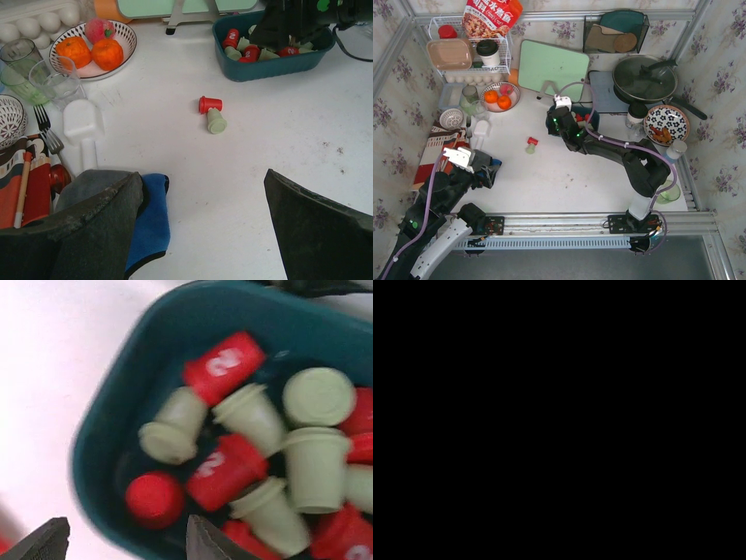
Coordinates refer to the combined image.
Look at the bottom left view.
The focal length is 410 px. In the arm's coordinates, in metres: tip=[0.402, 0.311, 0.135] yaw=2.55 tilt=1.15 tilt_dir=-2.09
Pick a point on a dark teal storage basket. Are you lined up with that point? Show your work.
Dark teal storage basket: at (109, 416)
Going straight down, the gripper lands at: (133, 545)
Error right in the picture ~ -0.016 m
Error up in the picture ~ 0.074 m
Picture right, in the arm's axes = (cos(yaw), sin(yaw)) = (cos(2.55), sin(2.55)) = (-0.830, 0.558)
Picture up, in the arm's axes = (-sin(yaw), cos(yaw)) = (-0.558, -0.830)
Move = error right * picture right + error up * picture up = -0.016 * (-0.830, 0.558) + 0.074 * (-0.558, -0.830) = (-0.028, -0.070) m
Goal = tip + move = (0.402, 0.311) + (-0.028, -0.070) = (0.374, 0.241) m
Length of the move = sqrt((-0.028)**2 + (-0.070)**2) = 0.075 m
Lined up (within 0.02 m)? 0.075 >= 0.02, so no
